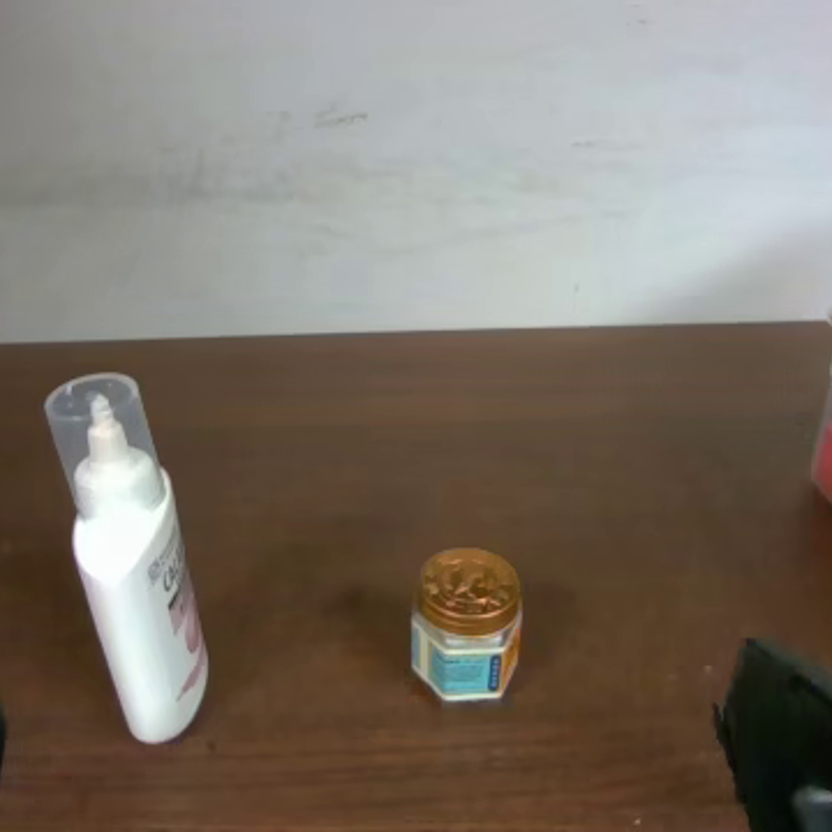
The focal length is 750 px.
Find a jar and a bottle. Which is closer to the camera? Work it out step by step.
Jar: pixel (468, 608), depth ~ 28.0 cm
Bottle: pixel (128, 539), depth ~ 24.0 cm
Comparison: 24.0 < 28.0
Closer: bottle
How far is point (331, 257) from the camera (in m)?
0.596
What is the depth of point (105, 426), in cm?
23.5
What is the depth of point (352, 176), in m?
0.563
